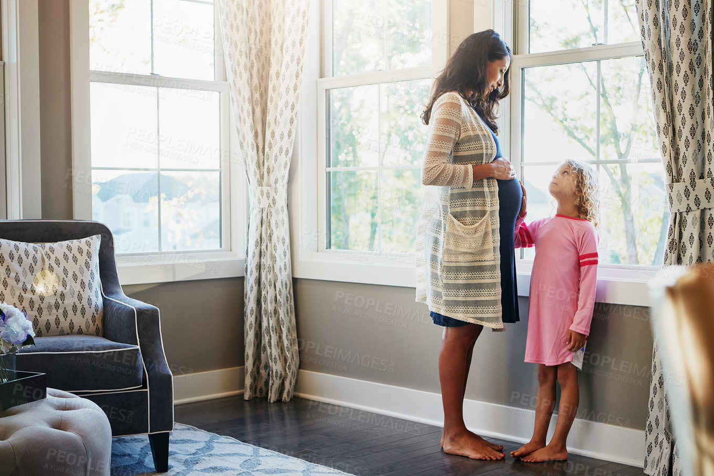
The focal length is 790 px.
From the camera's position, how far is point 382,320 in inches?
167

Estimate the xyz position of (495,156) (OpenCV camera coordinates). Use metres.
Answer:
(0.59, -0.35, 3.37)

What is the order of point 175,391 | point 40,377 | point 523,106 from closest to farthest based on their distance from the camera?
point 40,377
point 523,106
point 175,391

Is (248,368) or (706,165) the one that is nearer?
(706,165)

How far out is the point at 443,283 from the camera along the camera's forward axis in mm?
3314

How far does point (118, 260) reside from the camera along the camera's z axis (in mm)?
4340

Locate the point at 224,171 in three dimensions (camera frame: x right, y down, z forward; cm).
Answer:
(-80, -40, 478)

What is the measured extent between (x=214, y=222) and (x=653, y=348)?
2652mm

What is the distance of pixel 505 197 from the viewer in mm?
3326

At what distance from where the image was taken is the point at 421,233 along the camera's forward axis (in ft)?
11.5

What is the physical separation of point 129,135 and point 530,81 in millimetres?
2184

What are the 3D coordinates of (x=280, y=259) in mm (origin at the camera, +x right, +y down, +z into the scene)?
(-442, 122, 4533)

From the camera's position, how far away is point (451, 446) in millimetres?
3426

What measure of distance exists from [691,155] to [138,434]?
95.4 inches

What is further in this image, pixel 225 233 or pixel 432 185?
pixel 225 233

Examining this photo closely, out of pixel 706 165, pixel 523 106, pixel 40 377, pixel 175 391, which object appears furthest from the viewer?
pixel 175 391

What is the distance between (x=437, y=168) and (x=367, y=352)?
145 cm

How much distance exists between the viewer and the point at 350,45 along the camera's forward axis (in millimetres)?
4525

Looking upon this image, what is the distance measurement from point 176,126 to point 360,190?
3.68 feet

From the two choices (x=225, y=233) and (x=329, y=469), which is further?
(x=225, y=233)

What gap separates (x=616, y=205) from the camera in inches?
135

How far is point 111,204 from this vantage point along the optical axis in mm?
4315

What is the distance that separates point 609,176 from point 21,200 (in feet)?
9.26
